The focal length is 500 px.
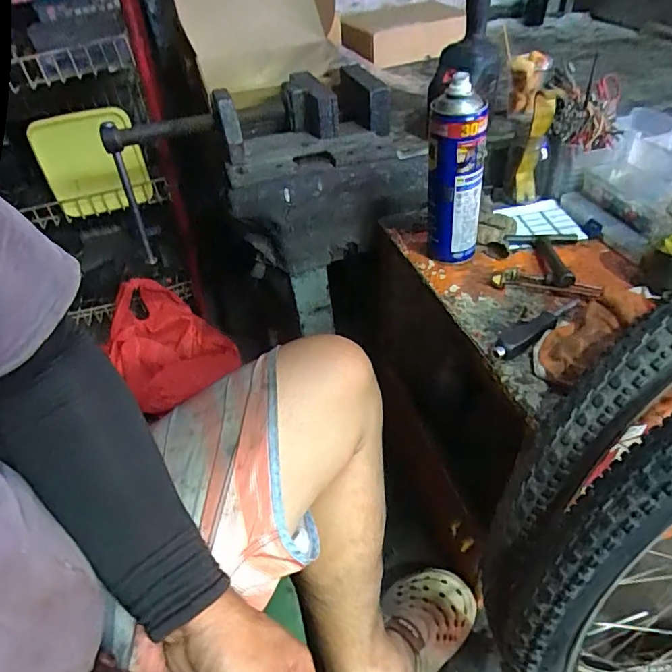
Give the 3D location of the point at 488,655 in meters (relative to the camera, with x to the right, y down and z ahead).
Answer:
(0.226, 0.475, 0.750)

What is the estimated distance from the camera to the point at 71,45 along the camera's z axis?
882 mm

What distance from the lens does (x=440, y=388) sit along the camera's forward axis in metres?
0.936

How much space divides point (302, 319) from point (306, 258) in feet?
0.414

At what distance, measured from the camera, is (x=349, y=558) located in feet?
1.838

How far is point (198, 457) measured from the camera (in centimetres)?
46.6

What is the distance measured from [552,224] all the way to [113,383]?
0.628 meters

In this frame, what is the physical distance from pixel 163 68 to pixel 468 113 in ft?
2.967

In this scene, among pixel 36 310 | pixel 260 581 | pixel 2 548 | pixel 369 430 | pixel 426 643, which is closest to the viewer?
pixel 2 548

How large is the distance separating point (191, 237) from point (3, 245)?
0.922 m

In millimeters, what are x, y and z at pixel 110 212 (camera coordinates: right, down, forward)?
(-485, -266, 1083)

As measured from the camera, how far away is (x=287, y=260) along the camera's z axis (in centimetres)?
80.0

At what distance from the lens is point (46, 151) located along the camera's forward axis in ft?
3.293

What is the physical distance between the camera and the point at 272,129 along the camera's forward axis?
79.3 cm

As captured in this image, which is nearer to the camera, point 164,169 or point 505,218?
point 505,218

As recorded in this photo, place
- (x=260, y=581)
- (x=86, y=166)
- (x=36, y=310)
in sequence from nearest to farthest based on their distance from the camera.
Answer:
1. (x=36, y=310)
2. (x=260, y=581)
3. (x=86, y=166)

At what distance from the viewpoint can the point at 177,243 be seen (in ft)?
4.148

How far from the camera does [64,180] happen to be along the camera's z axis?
40.68 inches

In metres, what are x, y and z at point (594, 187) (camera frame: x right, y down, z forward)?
(0.381, -0.219, 0.742)

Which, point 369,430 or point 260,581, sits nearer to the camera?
point 260,581

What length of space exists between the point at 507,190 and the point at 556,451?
1.586 feet

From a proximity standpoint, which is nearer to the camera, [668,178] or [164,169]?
[668,178]

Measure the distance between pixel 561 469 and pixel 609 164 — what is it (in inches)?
20.57
